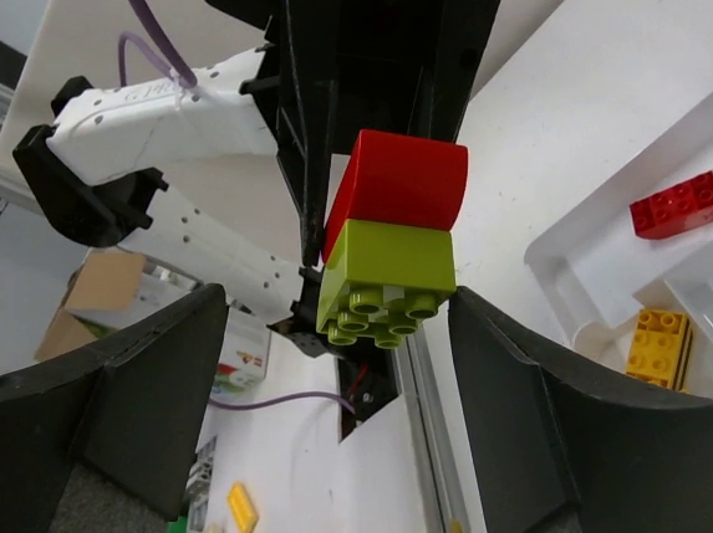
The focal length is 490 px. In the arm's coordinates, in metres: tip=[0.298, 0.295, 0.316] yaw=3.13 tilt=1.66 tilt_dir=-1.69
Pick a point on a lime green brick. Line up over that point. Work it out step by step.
Lime green brick: at (387, 278)
Spot straight below the gripper: (336, 294)
Error right in the image ≈ 0.022 m
Error up in the image ≈ -0.009 m (measured in the arm's xy plane; from this camera angle, the point appears above the landing spot)
Image right, in the arm's axes = (cos(yaw), sin(yaw)) = (cos(3.13), sin(3.13)) = (-1.000, 0.012)
Image up, in the arm's axes = (-sin(yaw), cos(yaw)) = (-0.012, -1.000)
Move = error right * image right + error up * image up = 0.022 * (-1.000, 0.012) + (-0.009) * (-0.012, -1.000) = (-0.022, 0.009) m
Goal = tip + move = (0.298, 0.295) + (-0.022, 0.009) = (0.276, 0.304) m
Length of the move = sqrt((-0.022)^2 + 0.009^2) = 0.024 m
Lined up to begin with (within 0.02 m)? 0.024 >= 0.02, so no
